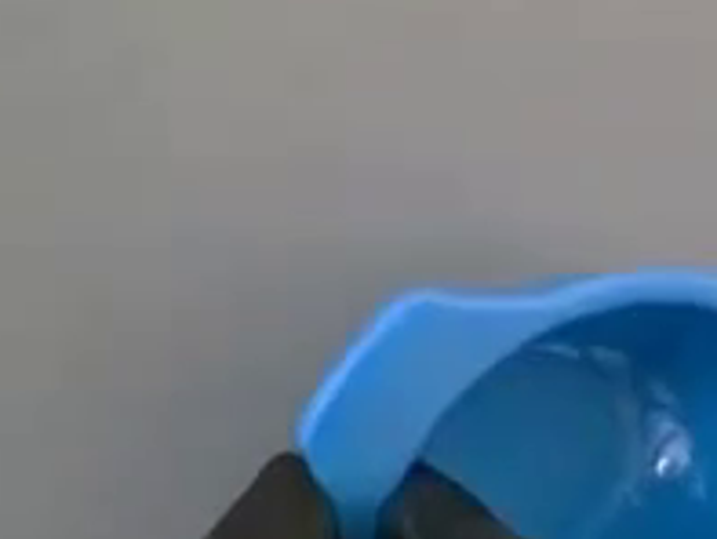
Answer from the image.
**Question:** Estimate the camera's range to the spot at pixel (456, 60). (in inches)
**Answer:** 5.4 in

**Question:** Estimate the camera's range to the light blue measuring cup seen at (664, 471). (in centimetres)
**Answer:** 14.1 cm

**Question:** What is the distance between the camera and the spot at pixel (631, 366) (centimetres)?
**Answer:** 13.7 cm

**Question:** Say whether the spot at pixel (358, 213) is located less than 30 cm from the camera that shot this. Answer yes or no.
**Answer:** yes

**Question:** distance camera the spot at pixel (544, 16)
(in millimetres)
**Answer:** 138 mm

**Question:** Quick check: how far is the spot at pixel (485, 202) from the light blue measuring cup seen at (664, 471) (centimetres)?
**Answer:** 3.8 cm

